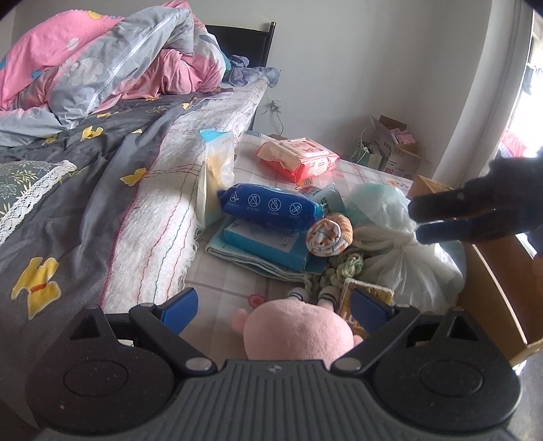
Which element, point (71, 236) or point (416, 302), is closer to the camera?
point (71, 236)

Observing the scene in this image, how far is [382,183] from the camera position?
0.67m

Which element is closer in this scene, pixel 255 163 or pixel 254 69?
pixel 255 163

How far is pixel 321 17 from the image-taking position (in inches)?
53.78

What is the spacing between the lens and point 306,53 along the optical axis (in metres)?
1.57

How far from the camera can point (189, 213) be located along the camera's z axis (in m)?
0.30

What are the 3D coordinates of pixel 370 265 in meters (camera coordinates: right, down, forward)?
(0.121, 0.043, 0.299)

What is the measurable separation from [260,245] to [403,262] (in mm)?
179

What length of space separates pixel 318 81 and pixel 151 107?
1480mm

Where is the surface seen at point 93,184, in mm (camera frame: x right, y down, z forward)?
(-270, -69, 305)

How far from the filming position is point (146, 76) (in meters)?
0.78

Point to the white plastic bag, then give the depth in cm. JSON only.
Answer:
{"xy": [403, 257], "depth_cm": 28.1}

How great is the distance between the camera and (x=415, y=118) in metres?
1.75

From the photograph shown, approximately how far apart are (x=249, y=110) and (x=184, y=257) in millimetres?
730

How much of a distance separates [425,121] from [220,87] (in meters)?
1.58

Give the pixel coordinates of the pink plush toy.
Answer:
(299,335)

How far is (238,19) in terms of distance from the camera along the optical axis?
138.6cm

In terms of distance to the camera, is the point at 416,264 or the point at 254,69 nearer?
the point at 416,264

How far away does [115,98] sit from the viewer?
702mm
